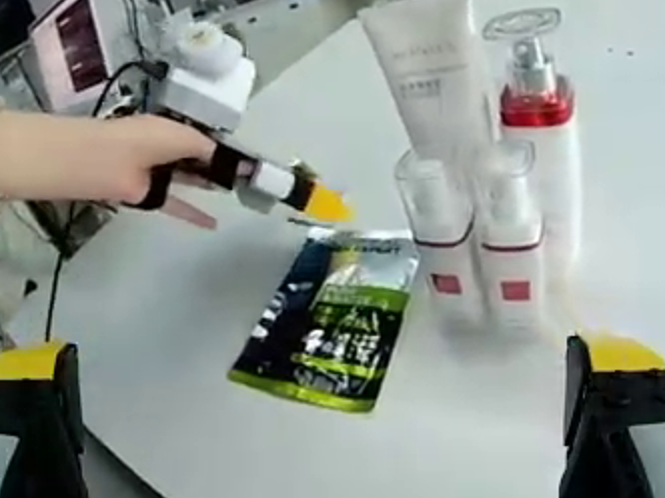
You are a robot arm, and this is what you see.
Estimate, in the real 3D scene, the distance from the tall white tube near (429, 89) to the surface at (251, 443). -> 23.4 cm
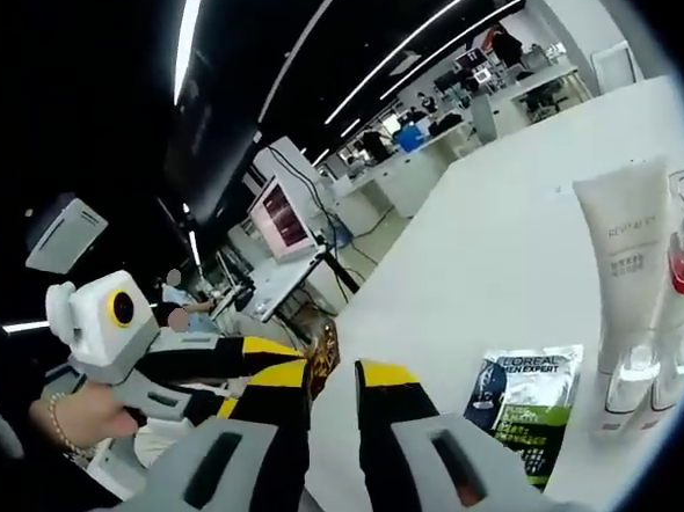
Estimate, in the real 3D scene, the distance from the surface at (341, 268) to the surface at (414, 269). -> 38.4 cm
